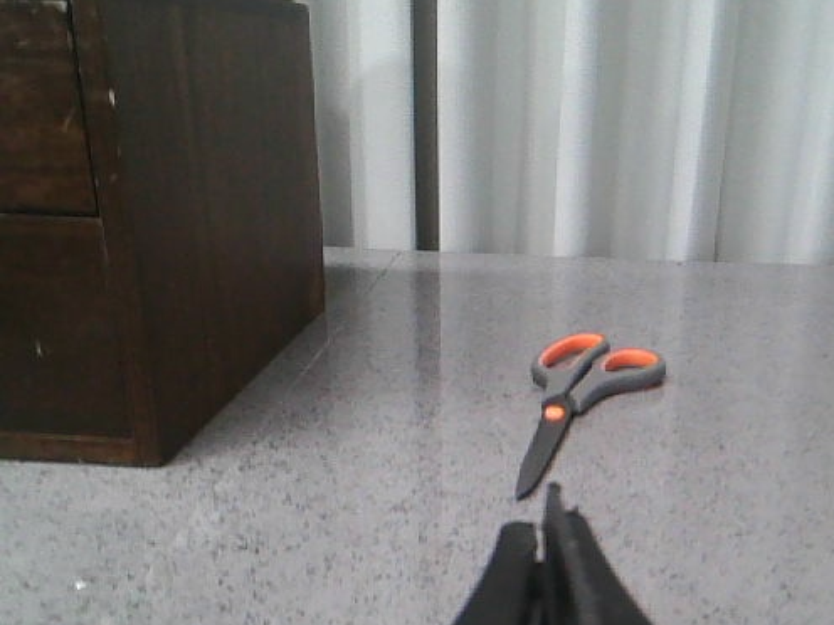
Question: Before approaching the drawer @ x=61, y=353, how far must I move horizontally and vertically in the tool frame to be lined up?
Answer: The alignment correction needed for the drawer @ x=61, y=353 in the gripper's own frame is 20.7 centimeters left and 5.4 centimeters down.

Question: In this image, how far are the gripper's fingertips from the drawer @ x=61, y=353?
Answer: The fingertips are 31.9 centimeters from the drawer @ x=61, y=353.

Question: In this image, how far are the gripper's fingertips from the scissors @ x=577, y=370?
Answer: The fingertips are 37.5 centimeters from the scissors @ x=577, y=370.

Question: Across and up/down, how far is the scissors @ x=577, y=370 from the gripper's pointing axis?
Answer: To line the gripper up with the scissors @ x=577, y=370 in its own frame, it should move 2.1 centimeters right and 10.9 centimeters down.

